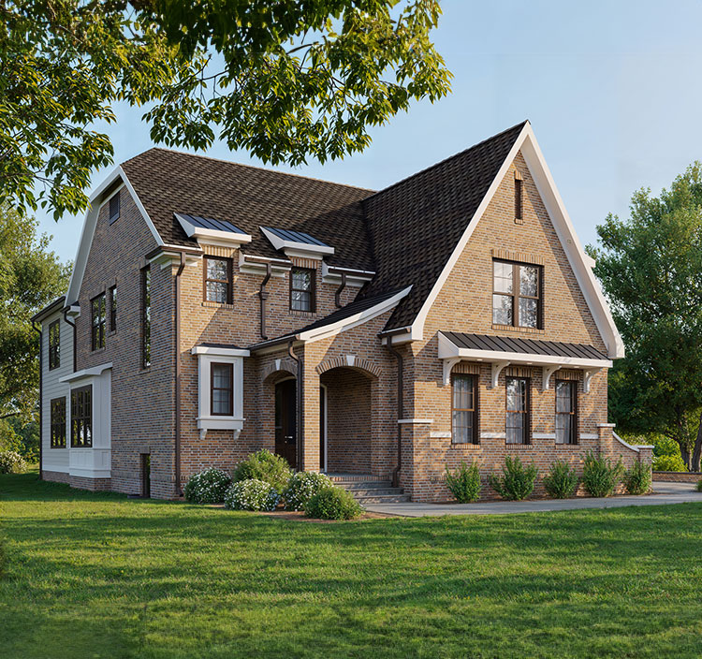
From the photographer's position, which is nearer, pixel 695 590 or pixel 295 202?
pixel 695 590

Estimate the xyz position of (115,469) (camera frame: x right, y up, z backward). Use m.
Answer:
(-7.18, -4.27, -23.03)

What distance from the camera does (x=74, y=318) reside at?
92.5 feet

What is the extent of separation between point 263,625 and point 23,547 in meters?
5.91

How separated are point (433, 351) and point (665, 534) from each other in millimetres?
7798

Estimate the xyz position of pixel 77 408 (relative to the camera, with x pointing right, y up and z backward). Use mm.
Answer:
(-9318, -2692, -25703)

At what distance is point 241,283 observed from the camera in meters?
20.6

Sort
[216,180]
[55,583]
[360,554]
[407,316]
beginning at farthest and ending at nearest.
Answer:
[216,180] > [407,316] > [360,554] > [55,583]

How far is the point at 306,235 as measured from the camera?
22297 millimetres

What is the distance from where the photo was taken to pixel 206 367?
19.5 m

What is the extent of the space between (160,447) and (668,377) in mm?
22291

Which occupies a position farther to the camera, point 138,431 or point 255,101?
point 138,431

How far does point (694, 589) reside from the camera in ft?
26.5

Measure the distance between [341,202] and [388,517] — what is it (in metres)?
13.9

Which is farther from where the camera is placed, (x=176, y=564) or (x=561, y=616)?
(x=176, y=564)

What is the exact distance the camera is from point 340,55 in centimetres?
963

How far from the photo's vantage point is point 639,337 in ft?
107

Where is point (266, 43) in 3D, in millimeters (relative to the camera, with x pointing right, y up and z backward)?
(-845, 2853, -7535)

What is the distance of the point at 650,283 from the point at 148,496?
23109mm

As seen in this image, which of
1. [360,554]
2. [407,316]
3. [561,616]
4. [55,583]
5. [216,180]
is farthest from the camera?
[216,180]

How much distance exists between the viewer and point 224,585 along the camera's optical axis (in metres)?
8.28

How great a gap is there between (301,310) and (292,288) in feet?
2.20

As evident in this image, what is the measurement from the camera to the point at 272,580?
336 inches
